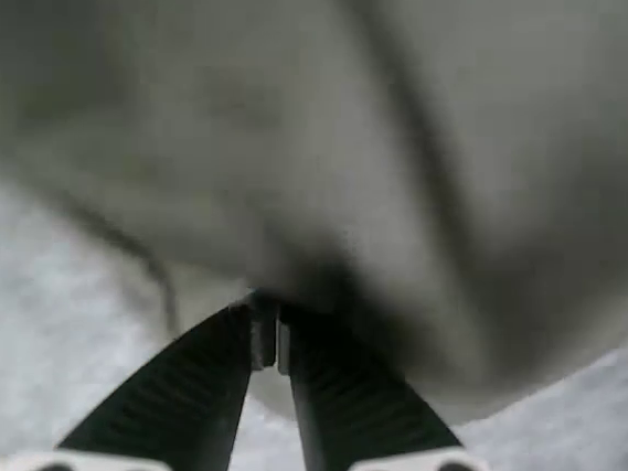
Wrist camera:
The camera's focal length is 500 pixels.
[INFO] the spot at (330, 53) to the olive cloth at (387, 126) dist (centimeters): 2
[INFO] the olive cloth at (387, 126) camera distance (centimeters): 10
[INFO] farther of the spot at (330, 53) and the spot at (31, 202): spot at (31, 202)
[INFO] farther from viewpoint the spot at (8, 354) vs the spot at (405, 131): spot at (8, 354)
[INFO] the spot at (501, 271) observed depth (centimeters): 12
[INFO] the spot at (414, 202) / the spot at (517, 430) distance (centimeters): 9
